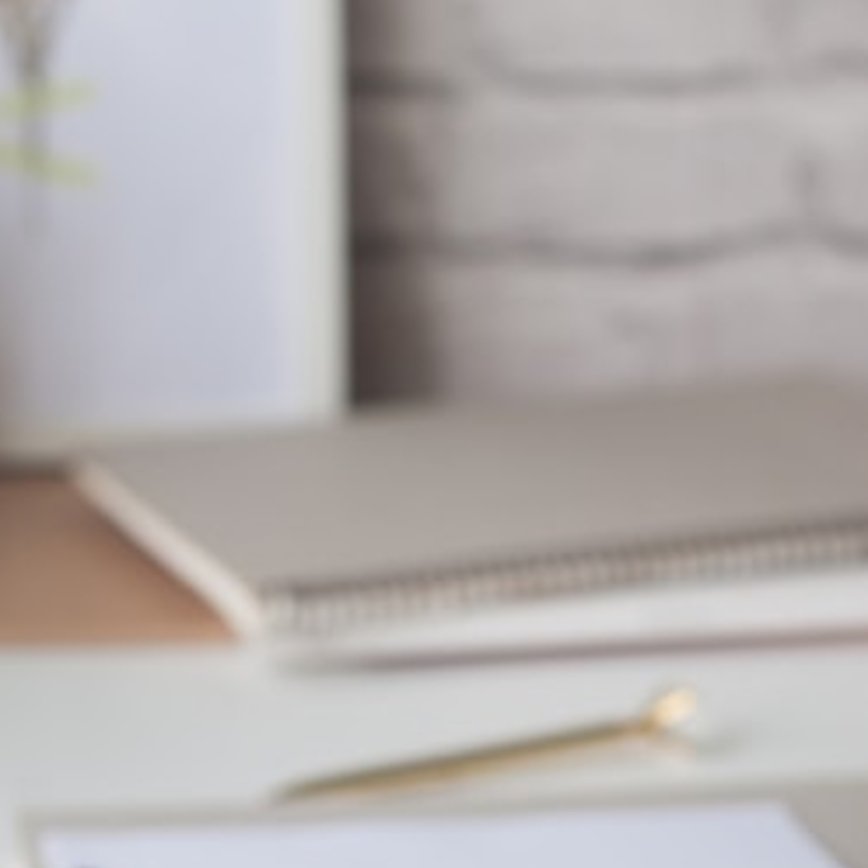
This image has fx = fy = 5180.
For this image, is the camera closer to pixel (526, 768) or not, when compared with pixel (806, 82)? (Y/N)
Y

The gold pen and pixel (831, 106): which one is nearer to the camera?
gold pen

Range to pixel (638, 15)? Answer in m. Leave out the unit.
2.07

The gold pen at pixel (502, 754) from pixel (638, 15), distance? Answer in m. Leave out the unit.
0.55

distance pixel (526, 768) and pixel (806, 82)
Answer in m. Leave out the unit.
0.55

